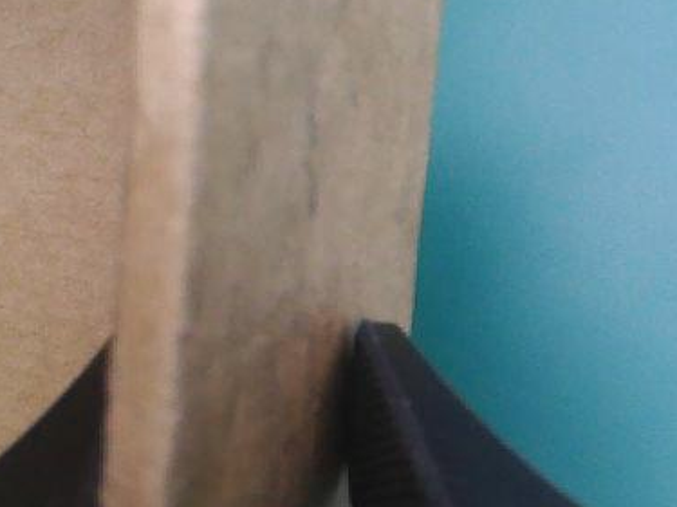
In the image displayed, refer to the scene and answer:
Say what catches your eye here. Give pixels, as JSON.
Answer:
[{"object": "wall", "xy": [287, 85]}]

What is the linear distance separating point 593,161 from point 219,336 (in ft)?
0.863

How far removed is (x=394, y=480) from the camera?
9.7 centimetres

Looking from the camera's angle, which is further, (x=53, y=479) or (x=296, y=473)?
(x=296, y=473)

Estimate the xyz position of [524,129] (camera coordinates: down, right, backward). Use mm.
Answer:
(-44, 66, -321)

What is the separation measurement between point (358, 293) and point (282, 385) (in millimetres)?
28

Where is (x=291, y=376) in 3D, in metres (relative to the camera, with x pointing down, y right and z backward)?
(0.013, -0.005, -0.095)

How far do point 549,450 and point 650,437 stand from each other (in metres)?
0.031

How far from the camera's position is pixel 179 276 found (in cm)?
6.5

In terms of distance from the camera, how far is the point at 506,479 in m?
0.087

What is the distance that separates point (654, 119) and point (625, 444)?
0.107 meters

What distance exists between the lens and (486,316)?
322mm

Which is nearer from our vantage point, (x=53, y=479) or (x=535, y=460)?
(x=53, y=479)

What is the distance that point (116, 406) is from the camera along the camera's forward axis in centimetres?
7.0

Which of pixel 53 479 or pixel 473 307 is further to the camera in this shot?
pixel 473 307

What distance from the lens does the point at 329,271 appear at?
10.4 cm

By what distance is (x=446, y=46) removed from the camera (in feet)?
1.082

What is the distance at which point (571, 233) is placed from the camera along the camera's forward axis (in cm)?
31.7
